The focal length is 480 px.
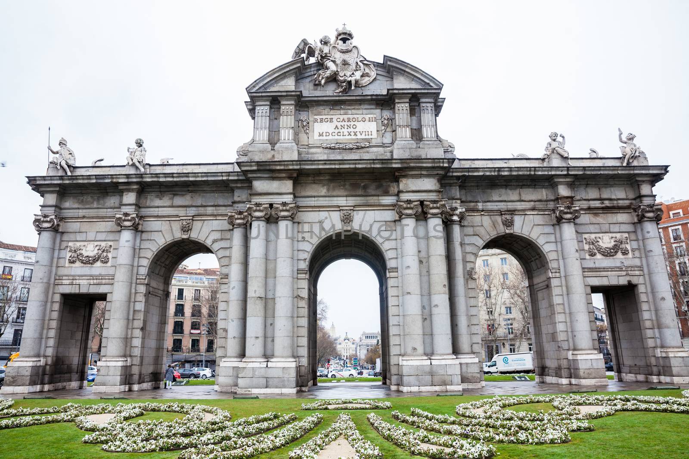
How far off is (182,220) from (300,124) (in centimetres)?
817

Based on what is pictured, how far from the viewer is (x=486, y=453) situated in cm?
895

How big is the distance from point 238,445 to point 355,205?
50.2ft

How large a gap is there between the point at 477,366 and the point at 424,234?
266 inches

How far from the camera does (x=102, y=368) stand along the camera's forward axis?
2316 cm

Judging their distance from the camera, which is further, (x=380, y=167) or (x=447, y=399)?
(x=380, y=167)

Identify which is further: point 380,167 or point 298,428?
point 380,167

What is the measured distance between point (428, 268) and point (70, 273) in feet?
61.9

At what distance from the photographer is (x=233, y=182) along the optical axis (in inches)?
987

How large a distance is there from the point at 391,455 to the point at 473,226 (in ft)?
58.6

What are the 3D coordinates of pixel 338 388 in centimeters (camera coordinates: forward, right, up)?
(2592, -32, -867)

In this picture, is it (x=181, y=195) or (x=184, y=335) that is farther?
(x=184, y=335)

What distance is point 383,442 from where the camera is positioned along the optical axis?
10.3 metres

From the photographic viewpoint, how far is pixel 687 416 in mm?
12844

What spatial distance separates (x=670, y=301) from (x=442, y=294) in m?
12.2

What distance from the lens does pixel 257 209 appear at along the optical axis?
23219mm

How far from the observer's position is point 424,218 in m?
23.5

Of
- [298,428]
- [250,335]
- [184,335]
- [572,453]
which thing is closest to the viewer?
[572,453]

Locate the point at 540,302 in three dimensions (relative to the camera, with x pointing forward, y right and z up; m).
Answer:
(26.66, 10.98, -4.08)

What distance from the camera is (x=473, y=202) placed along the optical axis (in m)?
25.6

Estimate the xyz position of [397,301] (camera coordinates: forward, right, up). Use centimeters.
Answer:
(2306, 258, -351)

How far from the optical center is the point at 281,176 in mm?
23562

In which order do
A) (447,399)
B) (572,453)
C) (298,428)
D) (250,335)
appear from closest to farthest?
(572,453) → (298,428) → (447,399) → (250,335)
